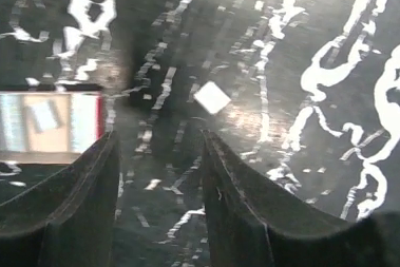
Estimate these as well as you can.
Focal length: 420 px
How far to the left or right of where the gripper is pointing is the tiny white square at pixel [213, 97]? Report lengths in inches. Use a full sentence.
The left-right offset of the tiny white square at pixel [213, 97] with respect to the end effector is 1.1 inches right.
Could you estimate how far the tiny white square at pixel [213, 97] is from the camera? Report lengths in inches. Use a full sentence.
Measured from the camera, the tiny white square at pixel [213, 97] is 8.8 inches away.
